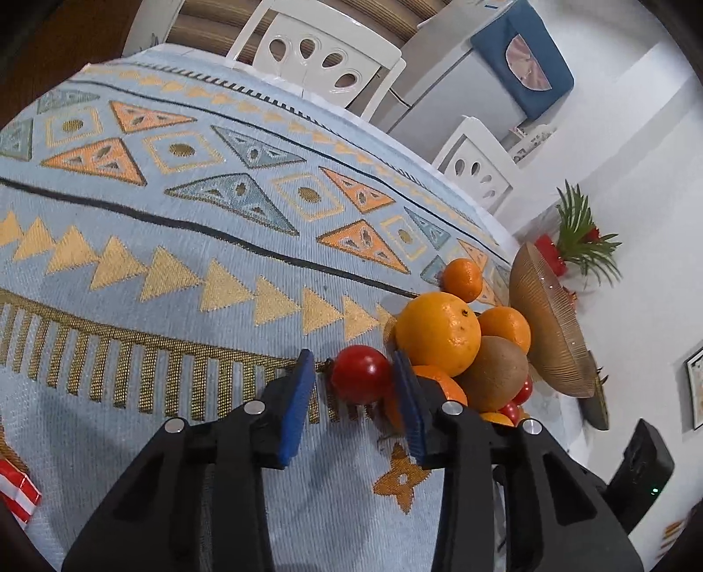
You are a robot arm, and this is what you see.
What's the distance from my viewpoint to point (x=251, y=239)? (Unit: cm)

14.1 cm

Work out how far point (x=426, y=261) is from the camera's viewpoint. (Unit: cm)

25.3 cm

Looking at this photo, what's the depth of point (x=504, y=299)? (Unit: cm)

34.8 cm

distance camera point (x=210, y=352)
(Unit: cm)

9.9 cm

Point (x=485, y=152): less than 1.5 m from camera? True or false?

true

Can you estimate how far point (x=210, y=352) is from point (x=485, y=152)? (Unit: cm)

81.9 cm

